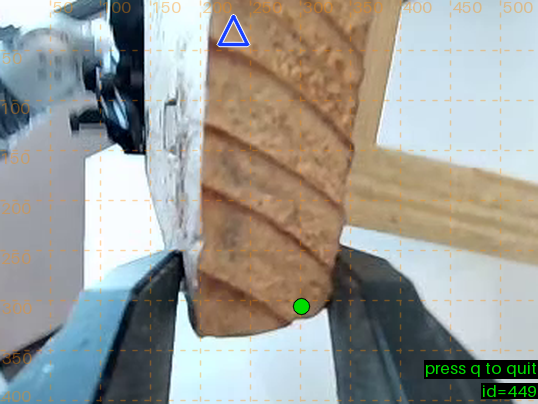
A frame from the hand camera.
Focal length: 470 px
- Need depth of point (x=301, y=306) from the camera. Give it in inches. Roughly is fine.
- Point (x=301, y=306) sits about 3 inches away.
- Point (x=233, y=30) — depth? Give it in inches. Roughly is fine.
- Roughly 3 inches from the viewpoint.
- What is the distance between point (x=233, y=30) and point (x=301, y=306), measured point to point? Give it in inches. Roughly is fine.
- It comes to 2 inches.
